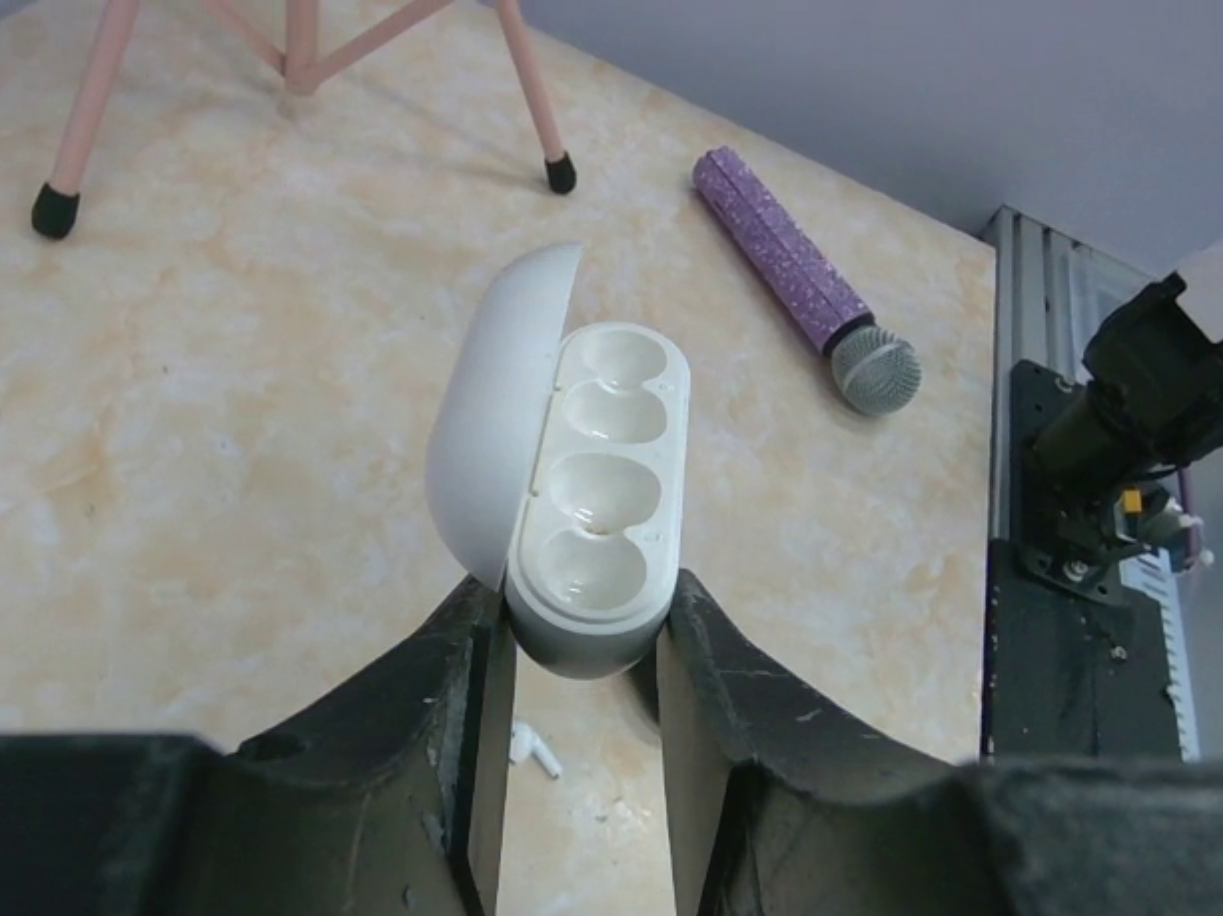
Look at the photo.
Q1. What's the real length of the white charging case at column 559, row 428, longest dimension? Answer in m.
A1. 0.066 m

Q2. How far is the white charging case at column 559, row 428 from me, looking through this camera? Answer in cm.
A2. 13.2 cm

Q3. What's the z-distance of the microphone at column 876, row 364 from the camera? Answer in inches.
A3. 21.0 in

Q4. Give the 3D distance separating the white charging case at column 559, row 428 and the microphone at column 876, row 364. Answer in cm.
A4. 44.7 cm

